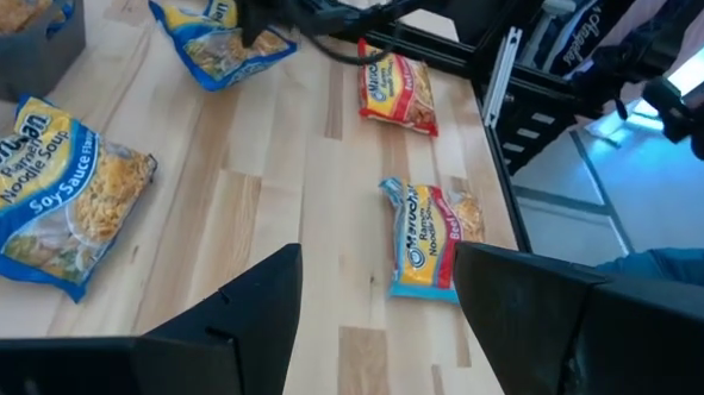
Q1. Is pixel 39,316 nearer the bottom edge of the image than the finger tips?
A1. Yep.

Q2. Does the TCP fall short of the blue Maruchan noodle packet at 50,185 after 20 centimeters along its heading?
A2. nope

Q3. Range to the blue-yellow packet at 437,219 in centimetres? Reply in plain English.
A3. In camera coordinates, the blue-yellow packet at 437,219 has a depth of 41.0 centimeters.

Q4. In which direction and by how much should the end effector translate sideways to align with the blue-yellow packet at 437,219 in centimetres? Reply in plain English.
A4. Lining my fingers up with the blue-yellow packet at 437,219 takes a sideways move of 9.1 centimeters to the right.

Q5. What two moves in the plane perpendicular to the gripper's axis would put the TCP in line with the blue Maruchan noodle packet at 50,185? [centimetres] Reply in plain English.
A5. The in-plane displacement from the gripper axis to the blue Maruchan noodle packet at 50,185 amounts to 22.5 centimeters to the left and 3.4 centimeters down.

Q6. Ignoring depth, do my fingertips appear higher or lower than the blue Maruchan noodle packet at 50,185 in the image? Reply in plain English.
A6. In the image, the fingertips appear lower than the blue Maruchan noodle packet at 50,185.

